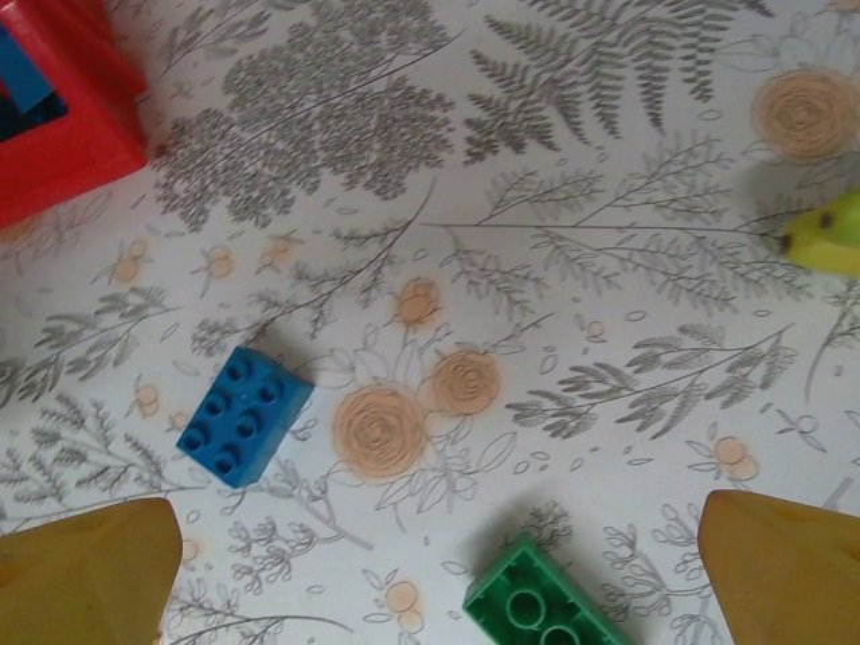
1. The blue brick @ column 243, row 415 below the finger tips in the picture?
no
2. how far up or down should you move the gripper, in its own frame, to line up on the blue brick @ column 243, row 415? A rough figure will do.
down: 2 in
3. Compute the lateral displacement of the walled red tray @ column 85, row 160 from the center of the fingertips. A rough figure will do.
left: 6 in
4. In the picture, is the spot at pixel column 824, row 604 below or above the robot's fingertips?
below
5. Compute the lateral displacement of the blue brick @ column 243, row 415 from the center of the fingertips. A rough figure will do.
left: 3 in
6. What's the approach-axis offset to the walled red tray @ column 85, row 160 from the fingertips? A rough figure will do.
approx. 6 in
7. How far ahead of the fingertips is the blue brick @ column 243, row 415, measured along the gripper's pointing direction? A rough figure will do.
approx. 4 in
